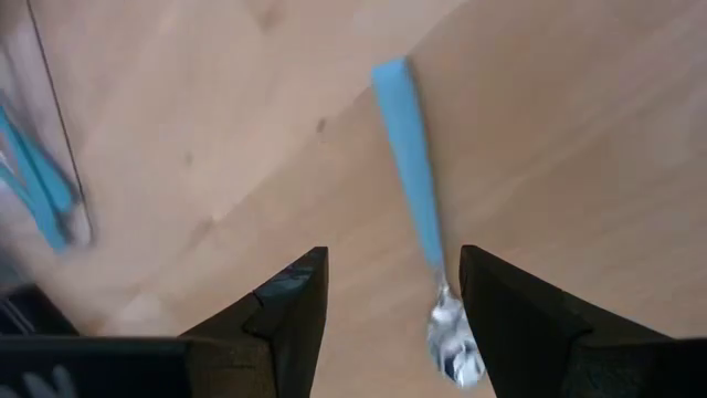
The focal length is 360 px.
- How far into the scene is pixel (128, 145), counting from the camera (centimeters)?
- The estimated depth of pixel (128, 145) from the camera is 21.4 cm.
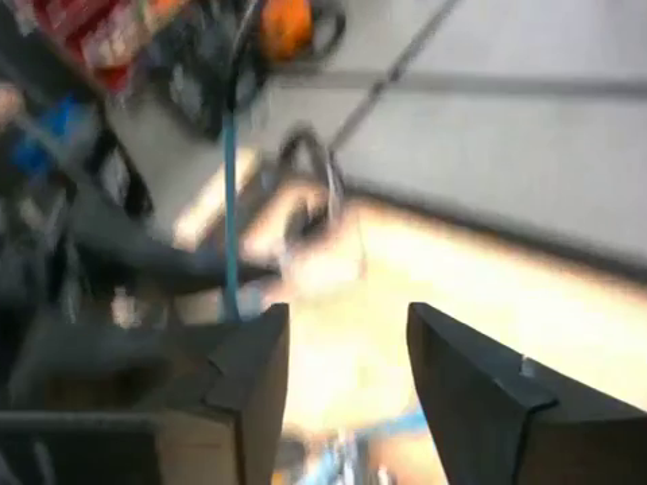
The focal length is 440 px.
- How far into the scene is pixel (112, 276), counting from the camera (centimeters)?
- The estimated depth of pixel (112, 276) from the camera is 16.3 cm.
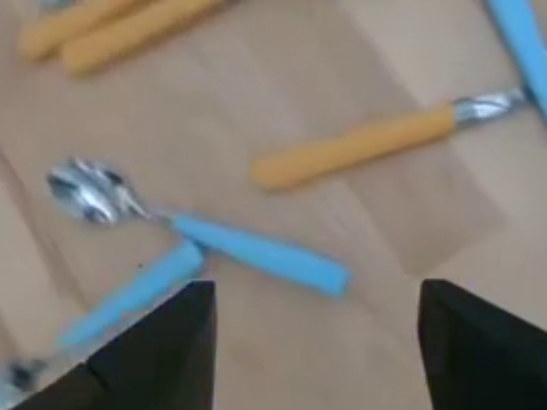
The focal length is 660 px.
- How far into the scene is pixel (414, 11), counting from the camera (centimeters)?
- The estimated depth of pixel (414, 11) from the camera is 29.8 cm.
